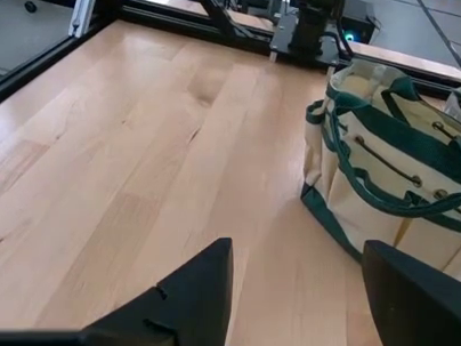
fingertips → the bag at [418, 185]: 7.7 inches
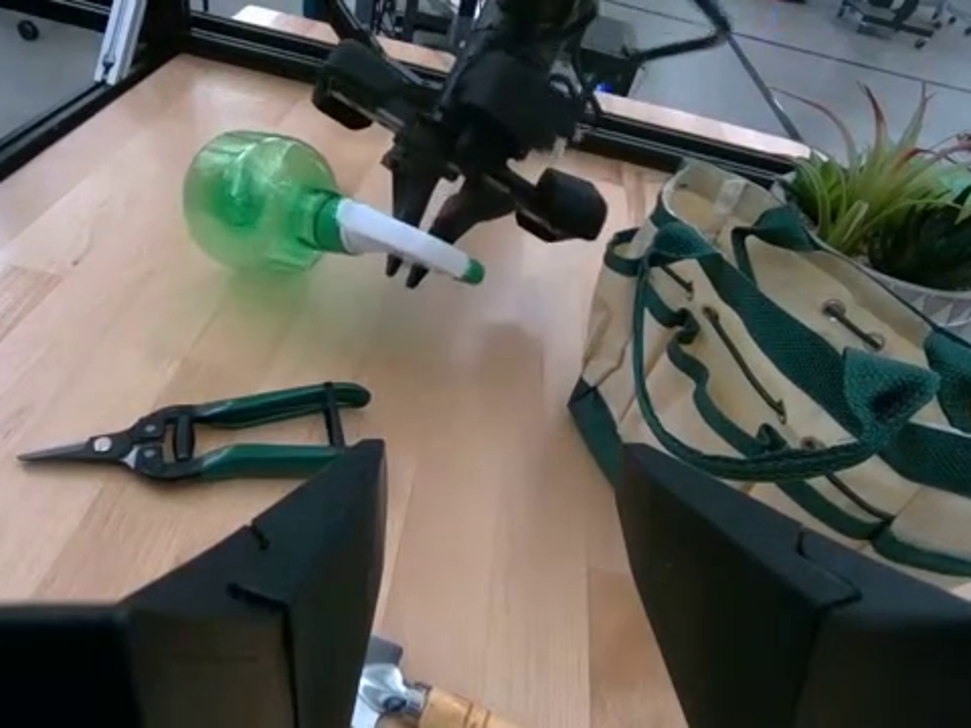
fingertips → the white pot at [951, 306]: 13.6 inches
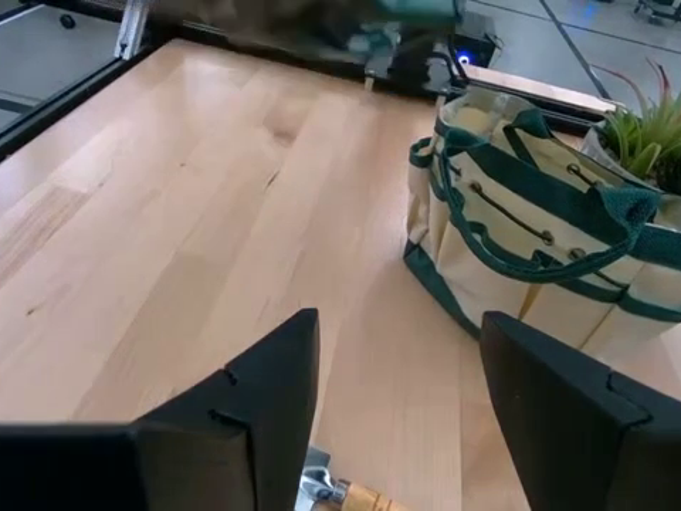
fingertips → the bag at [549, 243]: 7.7 inches
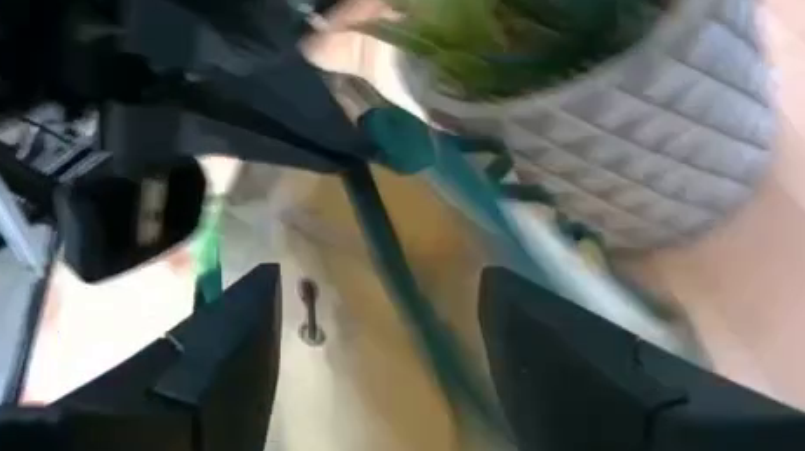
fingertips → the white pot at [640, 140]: 5.4 inches
